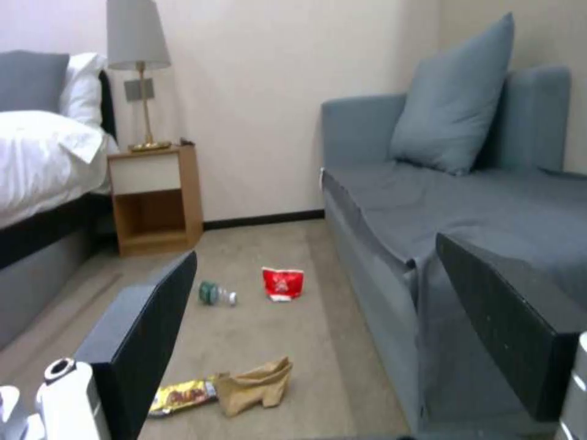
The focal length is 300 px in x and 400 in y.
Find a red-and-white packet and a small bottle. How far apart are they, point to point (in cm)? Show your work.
Red-and-white packet: pixel (284, 285), depth ~ 115.7 cm
Small bottle: pixel (211, 292), depth ~ 114.7 cm
Gap across the image ~ 27.9 cm
Depth gap = 115.7 - 114.7 = 1.0 cm
Total distance = sqrt(gap across the image**2 + depth gap**2) = sqrt(27.9**2 + 1.0**2) = 27.9 cm
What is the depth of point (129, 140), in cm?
190.8
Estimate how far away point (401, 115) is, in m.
1.766
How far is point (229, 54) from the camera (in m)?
1.855
